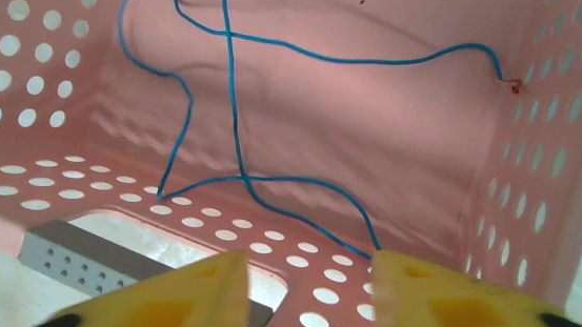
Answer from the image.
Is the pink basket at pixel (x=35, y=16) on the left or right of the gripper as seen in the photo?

Easy: left.

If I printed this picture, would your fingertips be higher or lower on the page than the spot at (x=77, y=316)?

The fingertips are higher in the picture.

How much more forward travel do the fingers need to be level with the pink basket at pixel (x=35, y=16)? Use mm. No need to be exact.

The pink basket at pixel (x=35, y=16) is 105 millimetres ahead.

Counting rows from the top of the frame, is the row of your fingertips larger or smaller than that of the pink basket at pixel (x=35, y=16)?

The row number is larger for the fingertips.

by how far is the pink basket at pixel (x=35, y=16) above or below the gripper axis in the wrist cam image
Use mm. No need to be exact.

Roughly 35 millimetres up.

